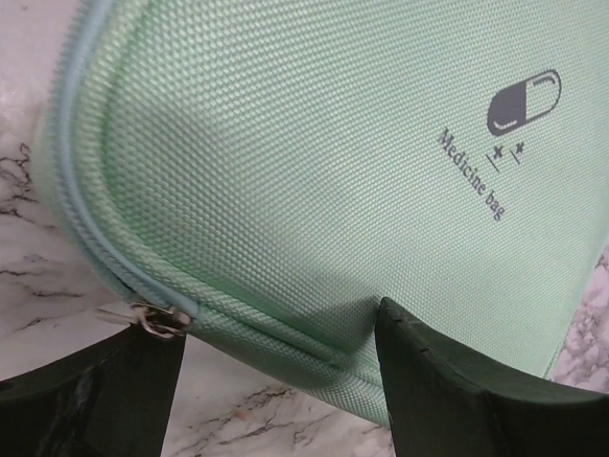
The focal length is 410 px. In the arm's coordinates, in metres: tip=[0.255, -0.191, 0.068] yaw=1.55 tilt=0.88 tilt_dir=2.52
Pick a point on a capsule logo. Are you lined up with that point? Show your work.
Capsule logo: at (524, 101)
Spot straight below the gripper: (276, 307)
Gap right in the picture ≈ 0.100 m
Gap up in the picture ≈ 0.077 m
Picture right, in the arm's axes = (cos(yaw), sin(yaw)) = (cos(1.55), sin(1.55)) = (0.021, 1.000)
Picture up, in the arm's axes = (-sin(yaw), cos(yaw)) = (-1.000, 0.021)
Move = gap right * picture right + gap up * picture up = 0.100 * (0.021, 1.000) + 0.077 * (-1.000, 0.021) = (-0.075, 0.102) m
Goal = tip + move = (0.255, -0.191) + (-0.075, 0.102) = (0.180, -0.089) m
Length of the move = sqrt((-0.075)^2 + 0.102^2) = 0.127 m
Lined up (within 0.02 m)? 0.127 >= 0.02, so no
